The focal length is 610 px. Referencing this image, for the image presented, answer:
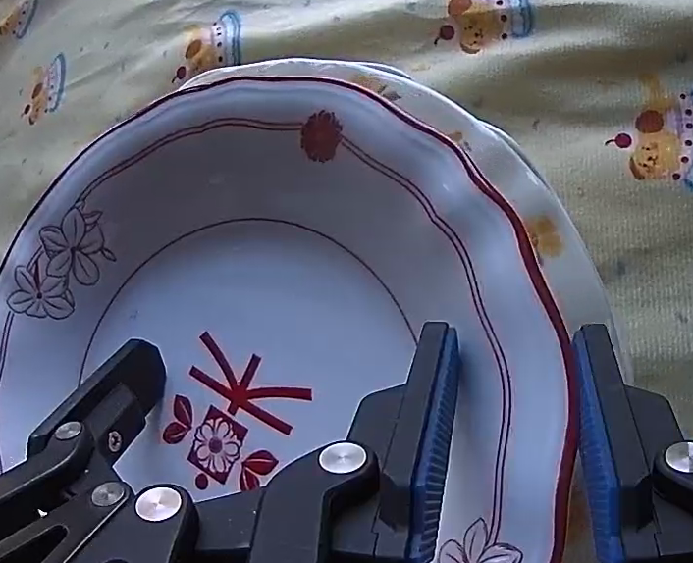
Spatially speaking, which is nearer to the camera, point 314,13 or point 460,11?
point 460,11

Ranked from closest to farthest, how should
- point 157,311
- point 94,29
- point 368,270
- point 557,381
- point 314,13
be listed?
1. point 557,381
2. point 368,270
3. point 157,311
4. point 314,13
5. point 94,29

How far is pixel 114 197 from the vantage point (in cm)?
17.4

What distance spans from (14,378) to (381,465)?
139 mm

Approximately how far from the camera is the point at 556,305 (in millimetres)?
111

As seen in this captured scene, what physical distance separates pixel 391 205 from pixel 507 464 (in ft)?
0.21

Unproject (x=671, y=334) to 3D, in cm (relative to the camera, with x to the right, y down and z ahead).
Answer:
(9.2, 1.8, 15.5)

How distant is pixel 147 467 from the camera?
0.17 meters

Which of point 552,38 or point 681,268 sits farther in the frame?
point 552,38

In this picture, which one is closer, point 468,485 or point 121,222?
point 468,485

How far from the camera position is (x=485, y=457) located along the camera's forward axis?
115mm

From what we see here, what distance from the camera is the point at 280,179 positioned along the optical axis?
0.16 m

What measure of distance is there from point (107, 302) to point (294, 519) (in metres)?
0.13

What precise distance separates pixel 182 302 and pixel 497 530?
0.11 meters

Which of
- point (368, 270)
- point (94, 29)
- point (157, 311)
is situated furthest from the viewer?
point (94, 29)

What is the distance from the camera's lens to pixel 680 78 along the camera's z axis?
6.53 inches

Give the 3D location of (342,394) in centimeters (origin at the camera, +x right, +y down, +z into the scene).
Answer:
(-0.2, 2.8, 15.0)

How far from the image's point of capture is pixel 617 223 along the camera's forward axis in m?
0.17

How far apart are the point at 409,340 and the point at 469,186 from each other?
0.134ft

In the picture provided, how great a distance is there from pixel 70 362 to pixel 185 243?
0.181ft

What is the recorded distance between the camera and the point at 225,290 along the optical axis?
0.554 ft

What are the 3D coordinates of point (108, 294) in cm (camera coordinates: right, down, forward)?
(-7.6, 0.6, 18.1)

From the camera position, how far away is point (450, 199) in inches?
5.06
